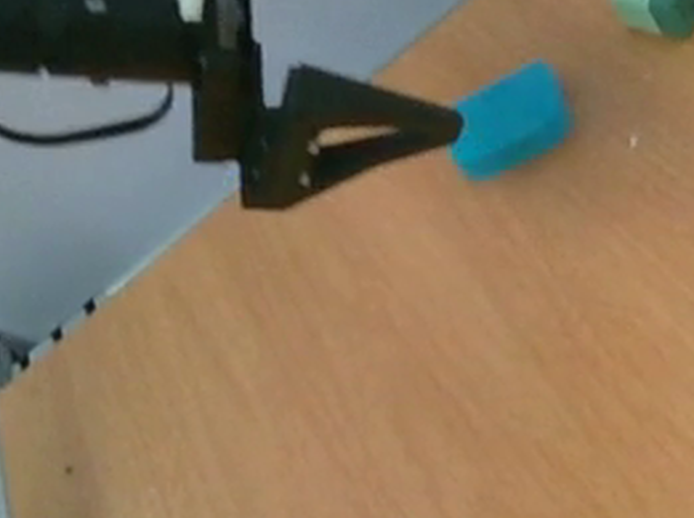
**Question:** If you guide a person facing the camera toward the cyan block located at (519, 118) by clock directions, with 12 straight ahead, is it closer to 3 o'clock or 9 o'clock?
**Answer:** 9 o'clock

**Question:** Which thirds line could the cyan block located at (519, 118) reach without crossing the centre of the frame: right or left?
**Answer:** right

